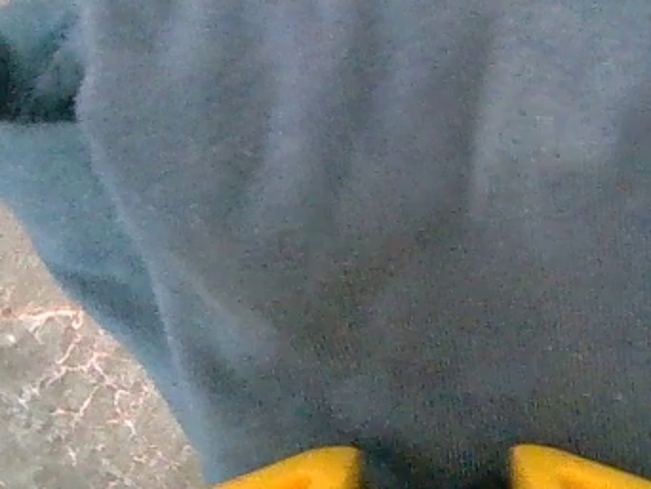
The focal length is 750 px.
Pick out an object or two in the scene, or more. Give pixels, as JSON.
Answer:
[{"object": "folded slate-blue t-shirt", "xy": [579, 132]}]

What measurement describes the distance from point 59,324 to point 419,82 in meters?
0.149

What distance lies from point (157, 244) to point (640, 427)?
59 mm

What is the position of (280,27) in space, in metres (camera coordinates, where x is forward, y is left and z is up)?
(0.083, 0.005, 0.024)

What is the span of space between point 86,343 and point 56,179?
110 millimetres

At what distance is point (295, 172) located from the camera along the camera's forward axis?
83 mm

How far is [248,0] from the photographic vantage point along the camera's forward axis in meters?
0.083

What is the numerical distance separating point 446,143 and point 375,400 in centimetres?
3.2

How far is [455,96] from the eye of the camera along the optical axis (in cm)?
8.0

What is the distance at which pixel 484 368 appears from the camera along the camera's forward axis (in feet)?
0.284

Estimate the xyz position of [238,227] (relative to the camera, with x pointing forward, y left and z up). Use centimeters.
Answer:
(8.6, 0.9, 0.2)

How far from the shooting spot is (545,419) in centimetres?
8.6

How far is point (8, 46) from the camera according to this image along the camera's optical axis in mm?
104

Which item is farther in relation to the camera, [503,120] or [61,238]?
[61,238]

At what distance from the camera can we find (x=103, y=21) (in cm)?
8.6

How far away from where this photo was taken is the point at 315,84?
0.269 feet

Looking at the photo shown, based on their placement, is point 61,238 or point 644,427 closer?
point 644,427
